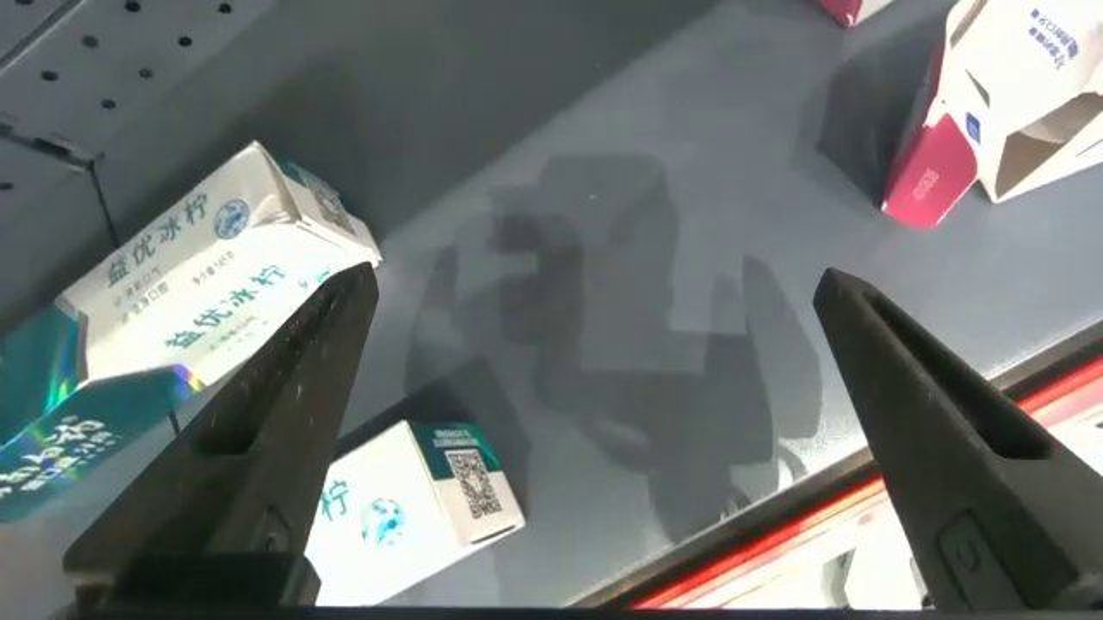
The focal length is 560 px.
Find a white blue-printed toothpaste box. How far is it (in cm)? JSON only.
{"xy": [178, 307], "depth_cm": 19.1}
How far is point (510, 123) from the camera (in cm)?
22.1
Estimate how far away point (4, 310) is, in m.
0.281
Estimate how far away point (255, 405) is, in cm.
8.7
